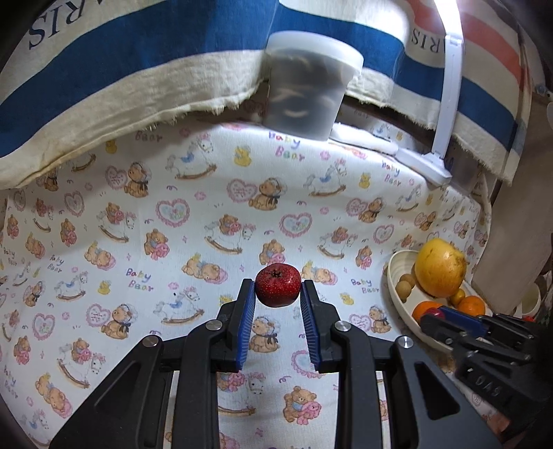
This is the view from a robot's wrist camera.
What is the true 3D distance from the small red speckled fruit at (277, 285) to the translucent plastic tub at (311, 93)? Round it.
Taking depth into account, the small red speckled fruit at (277, 285) and the translucent plastic tub at (311, 93) are 17 cm apart.
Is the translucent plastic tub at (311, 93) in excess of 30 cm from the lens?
no
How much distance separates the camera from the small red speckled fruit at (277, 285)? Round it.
Along the camera's viewing axis, the small red speckled fruit at (277, 285) is 11 cm out.
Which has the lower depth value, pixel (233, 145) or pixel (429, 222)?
Of pixel (233, 145) and pixel (429, 222), the camera is closer to pixel (233, 145).
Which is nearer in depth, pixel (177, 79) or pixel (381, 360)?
Between pixel (177, 79) and pixel (381, 360), the lens is nearest to pixel (381, 360).
